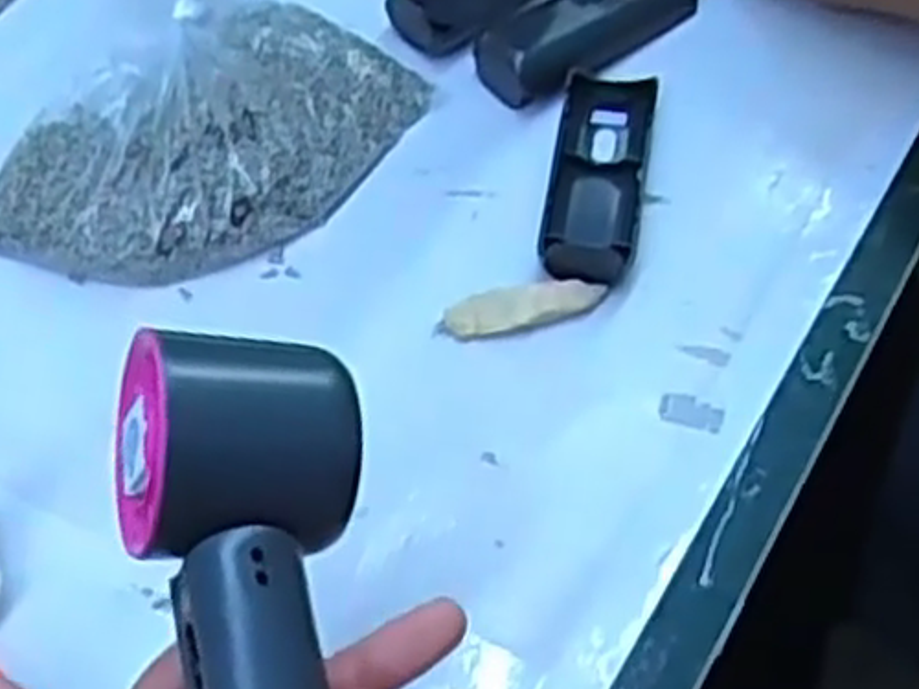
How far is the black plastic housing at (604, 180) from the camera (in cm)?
52.2
